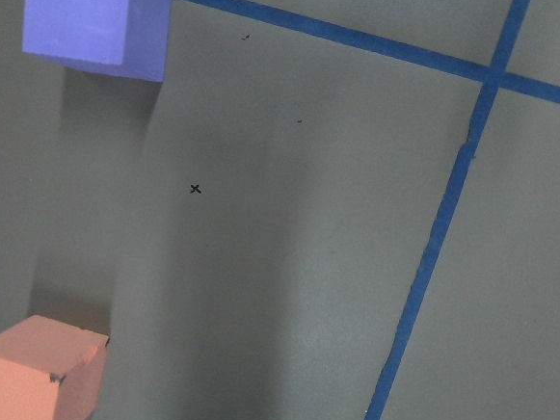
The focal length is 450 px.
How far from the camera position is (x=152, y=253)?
31.7 cm

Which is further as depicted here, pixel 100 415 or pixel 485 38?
pixel 100 415

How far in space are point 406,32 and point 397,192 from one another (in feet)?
0.332

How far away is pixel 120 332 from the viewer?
0.327 metres

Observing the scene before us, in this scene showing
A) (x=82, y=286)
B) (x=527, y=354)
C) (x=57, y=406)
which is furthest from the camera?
(x=82, y=286)

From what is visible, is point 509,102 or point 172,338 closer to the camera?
point 509,102

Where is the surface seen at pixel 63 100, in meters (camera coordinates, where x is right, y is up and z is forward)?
(-0.150, 0.076, 0.310)

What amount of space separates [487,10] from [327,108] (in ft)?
0.374

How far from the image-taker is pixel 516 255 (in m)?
0.290

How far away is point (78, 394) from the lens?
11.80 inches

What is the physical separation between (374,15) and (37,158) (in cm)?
25.0

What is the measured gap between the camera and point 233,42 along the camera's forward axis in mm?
292

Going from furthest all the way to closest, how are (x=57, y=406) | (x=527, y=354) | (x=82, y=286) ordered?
(x=82, y=286) → (x=527, y=354) → (x=57, y=406)

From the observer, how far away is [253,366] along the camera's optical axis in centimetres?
31.9

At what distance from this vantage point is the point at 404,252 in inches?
11.71

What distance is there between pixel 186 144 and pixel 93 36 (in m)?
0.088

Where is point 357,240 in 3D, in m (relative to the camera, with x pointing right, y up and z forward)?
(0.052, -0.020, 0.300)

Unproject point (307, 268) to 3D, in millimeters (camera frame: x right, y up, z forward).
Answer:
(19, -40, 306)

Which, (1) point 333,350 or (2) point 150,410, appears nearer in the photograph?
(1) point 333,350

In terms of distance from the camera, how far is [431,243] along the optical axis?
0.967 ft

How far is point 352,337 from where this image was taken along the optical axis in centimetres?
30.9

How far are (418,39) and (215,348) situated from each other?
0.250 metres

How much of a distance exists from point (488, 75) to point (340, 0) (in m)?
0.104
